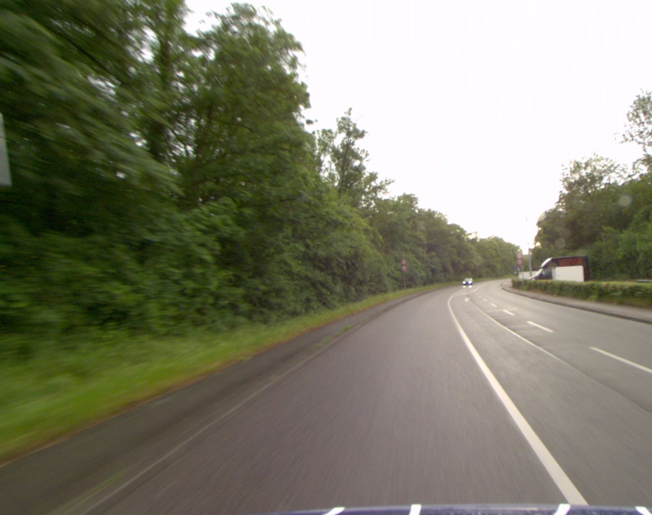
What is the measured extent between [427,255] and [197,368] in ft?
229

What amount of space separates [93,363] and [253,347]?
9.29ft

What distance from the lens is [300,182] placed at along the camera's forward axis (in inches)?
565

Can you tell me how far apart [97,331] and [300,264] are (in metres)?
10.9

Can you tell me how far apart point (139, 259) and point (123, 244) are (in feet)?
3.61

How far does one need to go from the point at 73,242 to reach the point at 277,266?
7.40m

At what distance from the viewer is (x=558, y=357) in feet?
26.6

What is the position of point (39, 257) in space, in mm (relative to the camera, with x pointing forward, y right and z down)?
(9409, -5061, 51)

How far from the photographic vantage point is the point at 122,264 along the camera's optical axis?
1072cm

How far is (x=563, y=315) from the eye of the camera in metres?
15.9

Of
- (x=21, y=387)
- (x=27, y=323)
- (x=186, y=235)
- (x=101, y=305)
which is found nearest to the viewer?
(x=21, y=387)

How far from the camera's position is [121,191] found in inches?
444

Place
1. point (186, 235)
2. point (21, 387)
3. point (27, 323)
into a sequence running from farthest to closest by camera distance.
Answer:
1. point (186, 235)
2. point (27, 323)
3. point (21, 387)

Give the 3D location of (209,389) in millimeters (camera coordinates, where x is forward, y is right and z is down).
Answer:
(7297, -1720, 2089)

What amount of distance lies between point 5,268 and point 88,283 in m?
1.35

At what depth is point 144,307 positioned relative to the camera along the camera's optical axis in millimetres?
10979

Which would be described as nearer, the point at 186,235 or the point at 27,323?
the point at 27,323

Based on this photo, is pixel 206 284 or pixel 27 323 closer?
pixel 27 323

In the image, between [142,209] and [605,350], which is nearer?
[605,350]

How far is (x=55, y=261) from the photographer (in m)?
9.77

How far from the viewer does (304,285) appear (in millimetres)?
21043

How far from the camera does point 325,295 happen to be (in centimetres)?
2364

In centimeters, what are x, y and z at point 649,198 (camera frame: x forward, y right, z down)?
(4690, 3942, -739)
